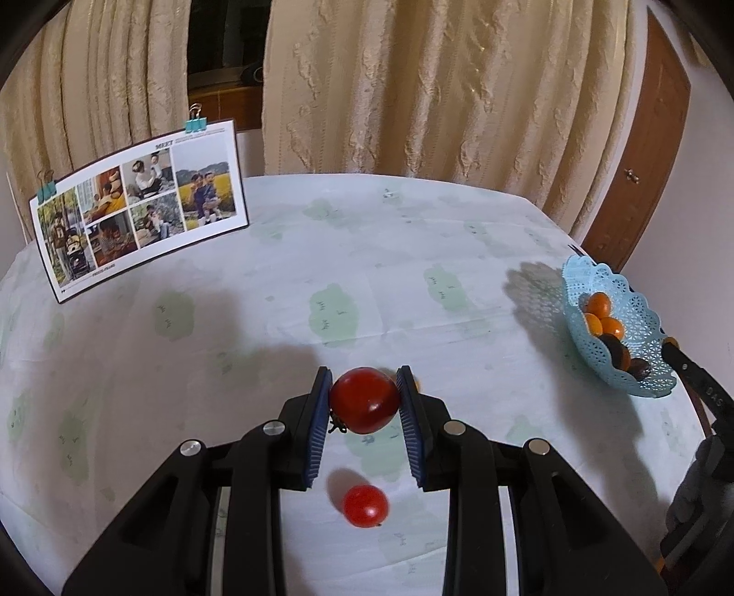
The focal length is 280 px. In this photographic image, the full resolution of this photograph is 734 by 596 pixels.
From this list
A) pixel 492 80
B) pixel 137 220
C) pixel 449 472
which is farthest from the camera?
pixel 492 80

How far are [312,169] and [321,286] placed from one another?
476 millimetres

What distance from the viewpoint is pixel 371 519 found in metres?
0.12

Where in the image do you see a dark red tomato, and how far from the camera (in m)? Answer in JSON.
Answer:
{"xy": [364, 399], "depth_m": 0.105}

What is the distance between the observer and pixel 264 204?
1.220ft

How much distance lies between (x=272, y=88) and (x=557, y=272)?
2.021ft

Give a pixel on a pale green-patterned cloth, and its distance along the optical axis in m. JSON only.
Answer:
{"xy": [275, 297], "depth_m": 0.253}

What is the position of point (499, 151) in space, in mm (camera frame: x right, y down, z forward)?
(417, -466, 703)

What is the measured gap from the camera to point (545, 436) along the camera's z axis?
0.584ft

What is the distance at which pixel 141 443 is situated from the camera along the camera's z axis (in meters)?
0.14

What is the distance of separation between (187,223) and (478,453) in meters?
0.35

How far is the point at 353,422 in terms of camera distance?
0.10m

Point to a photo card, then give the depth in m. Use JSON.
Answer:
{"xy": [138, 207], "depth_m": 0.234}

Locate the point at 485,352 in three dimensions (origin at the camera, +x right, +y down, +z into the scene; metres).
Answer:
(0.109, 0.045, 0.236)

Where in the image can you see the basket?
[642,317]

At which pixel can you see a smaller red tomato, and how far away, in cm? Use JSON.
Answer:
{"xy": [365, 504], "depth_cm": 12.6}

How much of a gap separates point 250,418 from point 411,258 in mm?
238

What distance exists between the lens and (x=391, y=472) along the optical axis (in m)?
0.16

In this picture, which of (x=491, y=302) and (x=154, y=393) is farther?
(x=491, y=302)

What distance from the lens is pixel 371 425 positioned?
105mm

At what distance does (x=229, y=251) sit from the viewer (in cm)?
29.3

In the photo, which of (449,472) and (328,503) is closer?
(449,472)
